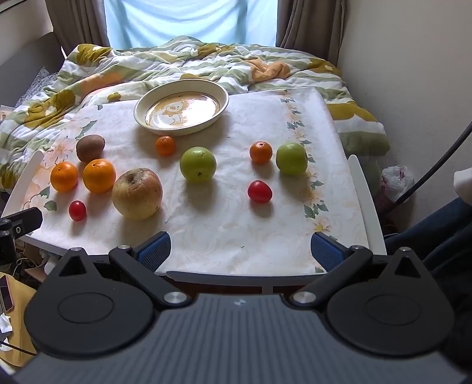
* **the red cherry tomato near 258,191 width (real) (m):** 0.035
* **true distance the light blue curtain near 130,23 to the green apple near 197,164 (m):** 1.673
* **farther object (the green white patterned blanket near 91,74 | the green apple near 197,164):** green white patterned blanket
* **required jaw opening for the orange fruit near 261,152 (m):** 0.036
